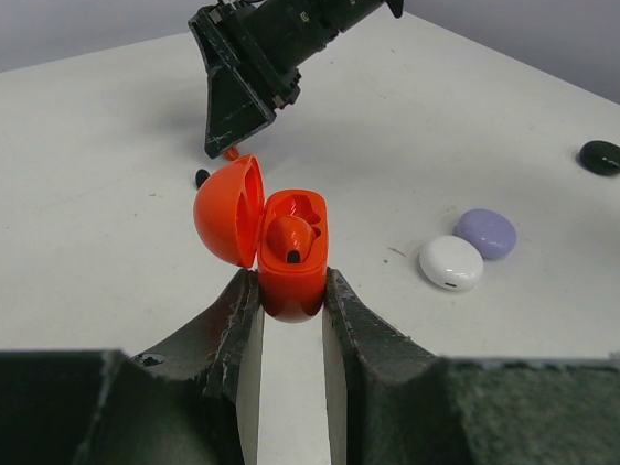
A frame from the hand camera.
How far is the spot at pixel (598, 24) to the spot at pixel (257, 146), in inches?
About 21.4 in apart.
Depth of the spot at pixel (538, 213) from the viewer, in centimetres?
The spot at pixel (538, 213) sits about 42.4 cm away.
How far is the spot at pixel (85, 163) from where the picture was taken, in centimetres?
Estimated at 39.3 cm.
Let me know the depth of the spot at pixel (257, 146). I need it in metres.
Roughly 0.445 m.
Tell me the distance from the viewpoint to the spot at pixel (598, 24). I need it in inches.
That's 24.7 in.
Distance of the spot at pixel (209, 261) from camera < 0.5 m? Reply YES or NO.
YES
